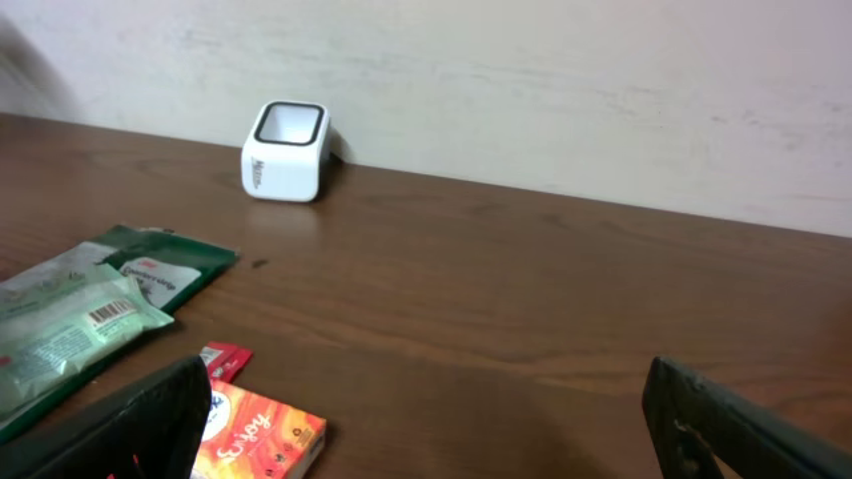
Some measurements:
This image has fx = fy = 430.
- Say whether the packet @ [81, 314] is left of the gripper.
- yes
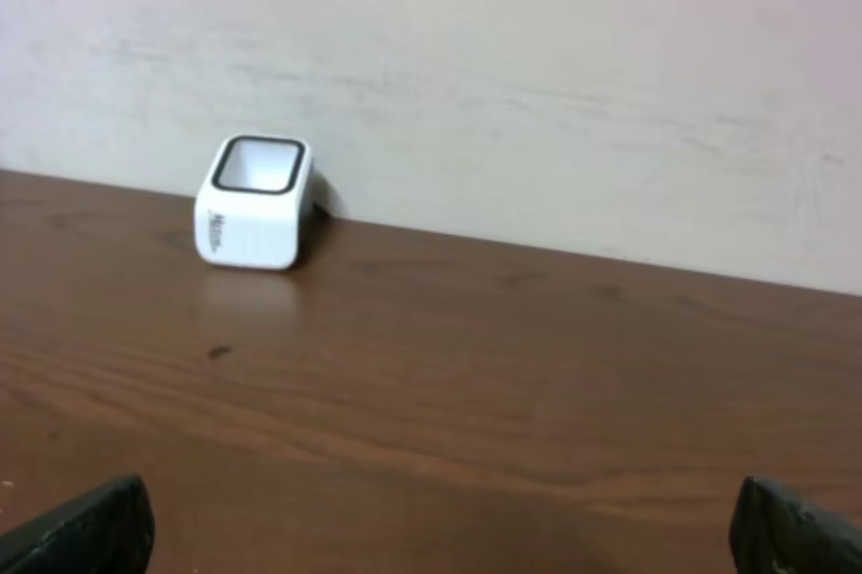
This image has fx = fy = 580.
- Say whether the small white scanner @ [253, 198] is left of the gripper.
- yes
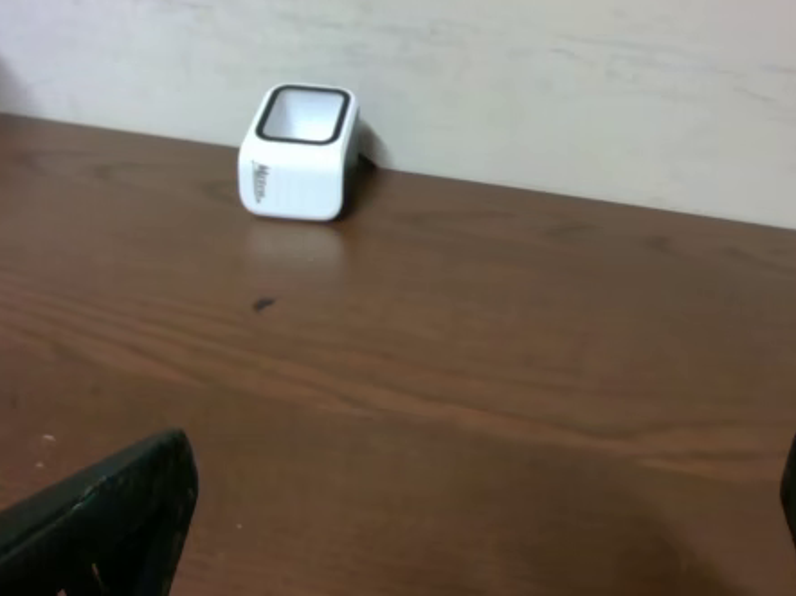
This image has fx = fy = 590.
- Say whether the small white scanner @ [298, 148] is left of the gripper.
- yes
